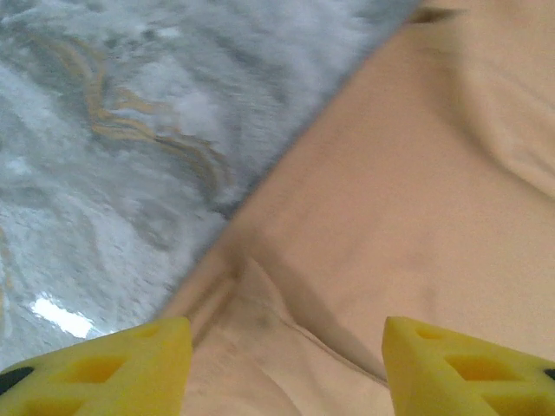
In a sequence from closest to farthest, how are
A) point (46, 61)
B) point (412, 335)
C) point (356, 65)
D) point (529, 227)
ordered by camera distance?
1. point (412, 335)
2. point (46, 61)
3. point (356, 65)
4. point (529, 227)

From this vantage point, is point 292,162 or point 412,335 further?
point 292,162

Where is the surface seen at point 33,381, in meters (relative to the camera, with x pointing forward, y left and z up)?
(0.060, 0.044, -0.031)

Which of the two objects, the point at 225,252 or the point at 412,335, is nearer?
the point at 412,335

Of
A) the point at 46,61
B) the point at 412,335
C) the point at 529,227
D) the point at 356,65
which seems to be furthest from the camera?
the point at 529,227

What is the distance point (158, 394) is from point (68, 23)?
117 millimetres

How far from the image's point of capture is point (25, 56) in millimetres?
110

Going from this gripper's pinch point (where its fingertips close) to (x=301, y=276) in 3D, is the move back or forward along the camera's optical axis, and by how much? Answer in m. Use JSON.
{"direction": "forward", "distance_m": 0.053}

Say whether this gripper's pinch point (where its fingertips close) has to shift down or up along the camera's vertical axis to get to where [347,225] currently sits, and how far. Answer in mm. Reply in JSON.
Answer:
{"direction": "up", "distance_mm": 28}

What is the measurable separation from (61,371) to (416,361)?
71mm

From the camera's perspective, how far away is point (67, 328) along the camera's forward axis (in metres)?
0.128

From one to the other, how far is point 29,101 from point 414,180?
0.490 feet

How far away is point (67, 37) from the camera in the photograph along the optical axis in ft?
0.367

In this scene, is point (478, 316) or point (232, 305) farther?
point (478, 316)

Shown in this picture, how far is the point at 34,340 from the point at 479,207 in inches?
7.73

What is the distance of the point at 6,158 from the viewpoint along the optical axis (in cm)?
11.4

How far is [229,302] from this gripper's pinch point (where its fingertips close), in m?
0.053

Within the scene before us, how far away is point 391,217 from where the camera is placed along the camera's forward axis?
0.151 meters

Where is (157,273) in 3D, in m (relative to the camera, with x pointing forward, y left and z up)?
(0.132, 0.048, -0.025)

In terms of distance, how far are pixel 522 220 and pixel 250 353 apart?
146mm

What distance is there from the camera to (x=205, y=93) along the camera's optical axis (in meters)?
0.125

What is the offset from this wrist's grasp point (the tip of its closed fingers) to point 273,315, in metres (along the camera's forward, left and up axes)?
(0.053, 0.005, -0.011)

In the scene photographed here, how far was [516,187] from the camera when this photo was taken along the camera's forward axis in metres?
0.163

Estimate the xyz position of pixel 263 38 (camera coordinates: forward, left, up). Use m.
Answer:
(0.125, 0.007, 0.063)

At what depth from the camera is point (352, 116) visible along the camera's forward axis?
13.8cm

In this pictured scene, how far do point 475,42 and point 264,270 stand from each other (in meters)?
0.133

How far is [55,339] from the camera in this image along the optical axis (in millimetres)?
128
